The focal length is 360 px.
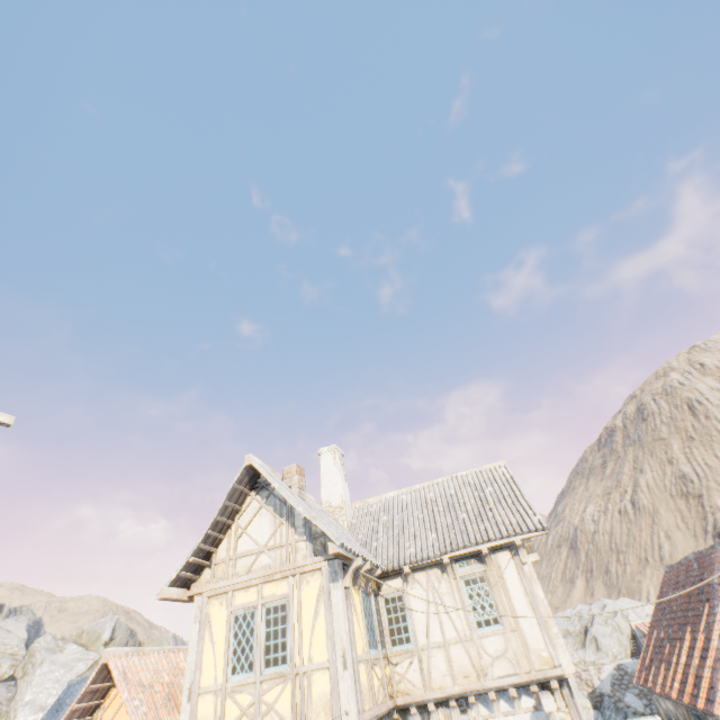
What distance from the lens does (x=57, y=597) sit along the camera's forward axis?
3145 inches

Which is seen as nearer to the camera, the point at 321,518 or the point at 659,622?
the point at 321,518

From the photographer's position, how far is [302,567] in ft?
29.7

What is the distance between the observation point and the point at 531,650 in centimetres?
911

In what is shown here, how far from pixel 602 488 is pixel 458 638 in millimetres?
78605

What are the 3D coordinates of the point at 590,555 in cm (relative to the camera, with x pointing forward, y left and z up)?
(5869, -3750, -3182)

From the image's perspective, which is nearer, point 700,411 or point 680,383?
point 700,411

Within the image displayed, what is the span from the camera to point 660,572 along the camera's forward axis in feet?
148

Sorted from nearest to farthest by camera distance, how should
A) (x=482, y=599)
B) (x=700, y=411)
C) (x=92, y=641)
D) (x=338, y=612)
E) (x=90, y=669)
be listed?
(x=338, y=612) → (x=482, y=599) → (x=90, y=669) → (x=92, y=641) → (x=700, y=411)

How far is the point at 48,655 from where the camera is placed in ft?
103

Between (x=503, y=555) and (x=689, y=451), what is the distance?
67.1 metres

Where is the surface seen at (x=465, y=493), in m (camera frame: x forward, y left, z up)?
(13.01, -3.80, -4.82)

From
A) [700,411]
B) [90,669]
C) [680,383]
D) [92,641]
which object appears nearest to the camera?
[90,669]

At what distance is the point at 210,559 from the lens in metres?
10.0

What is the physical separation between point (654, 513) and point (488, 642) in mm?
61109

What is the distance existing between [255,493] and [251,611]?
2.92 m

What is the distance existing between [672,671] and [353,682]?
9.69 meters

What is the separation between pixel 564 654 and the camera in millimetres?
8945

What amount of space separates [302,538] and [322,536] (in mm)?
560

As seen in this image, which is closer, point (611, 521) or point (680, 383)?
point (611, 521)

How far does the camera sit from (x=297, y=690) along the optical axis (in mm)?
7684

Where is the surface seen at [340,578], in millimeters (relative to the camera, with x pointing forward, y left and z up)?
(8750, 479, -5318)

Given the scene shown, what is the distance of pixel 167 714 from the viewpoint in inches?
389
